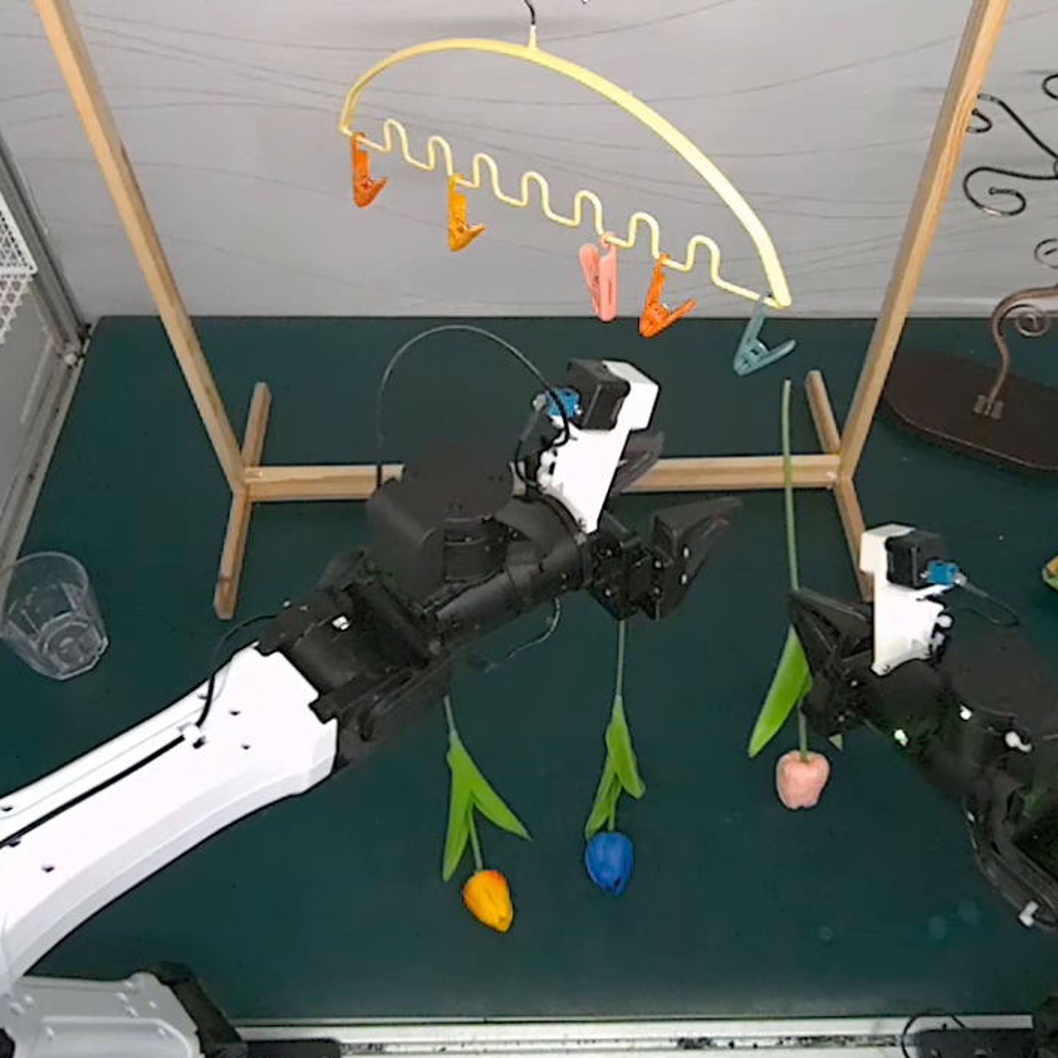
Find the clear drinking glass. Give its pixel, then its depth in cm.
(49, 619), 99.2 cm
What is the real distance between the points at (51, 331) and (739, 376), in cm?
85.3
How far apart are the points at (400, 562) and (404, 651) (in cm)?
6.2
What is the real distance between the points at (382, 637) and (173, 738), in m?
0.121
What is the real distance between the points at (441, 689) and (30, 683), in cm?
56.2
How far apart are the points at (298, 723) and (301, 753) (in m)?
0.014
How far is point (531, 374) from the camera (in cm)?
52.4
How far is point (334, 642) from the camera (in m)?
0.556
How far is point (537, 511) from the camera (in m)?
0.629
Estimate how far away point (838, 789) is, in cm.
82.5
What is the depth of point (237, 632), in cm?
55.3
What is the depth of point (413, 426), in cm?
114.8
